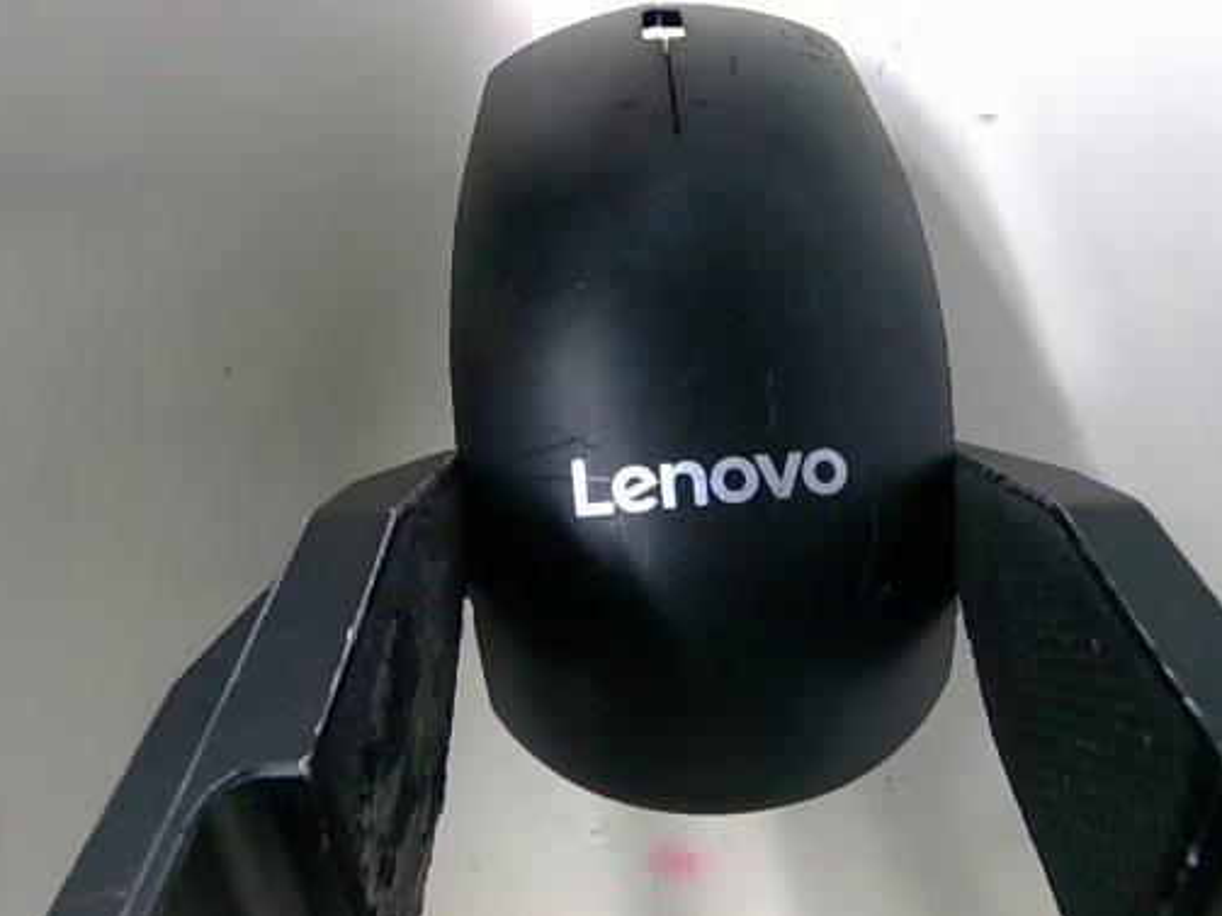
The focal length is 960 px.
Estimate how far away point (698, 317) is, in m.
0.09
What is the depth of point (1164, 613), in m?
0.06
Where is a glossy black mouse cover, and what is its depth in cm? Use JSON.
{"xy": [703, 365], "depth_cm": 8.9}
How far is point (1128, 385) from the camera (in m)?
0.14
